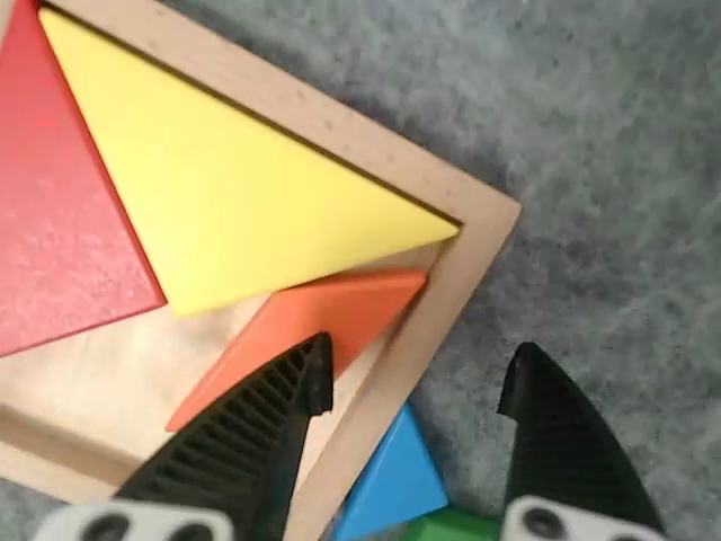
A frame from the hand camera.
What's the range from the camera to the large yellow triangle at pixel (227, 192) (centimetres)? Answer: I'd say 11.6 centimetres.
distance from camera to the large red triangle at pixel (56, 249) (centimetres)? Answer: 11.8 centimetres, roughly.
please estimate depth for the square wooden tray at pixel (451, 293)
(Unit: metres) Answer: The depth is 0.128 metres.
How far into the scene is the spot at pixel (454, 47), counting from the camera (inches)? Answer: Roughly 4.6 inches.
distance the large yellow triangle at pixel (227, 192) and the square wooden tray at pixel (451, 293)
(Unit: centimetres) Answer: Around 5.9 centimetres.
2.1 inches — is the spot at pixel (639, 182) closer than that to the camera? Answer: Nope
